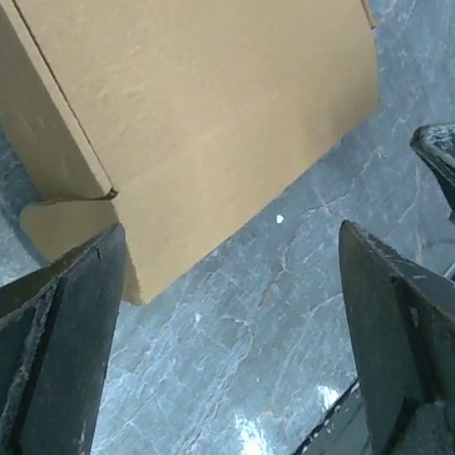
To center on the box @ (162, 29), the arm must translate left.
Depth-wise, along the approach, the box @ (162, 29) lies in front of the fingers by 118 millimeters.
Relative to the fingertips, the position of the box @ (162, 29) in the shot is higher.
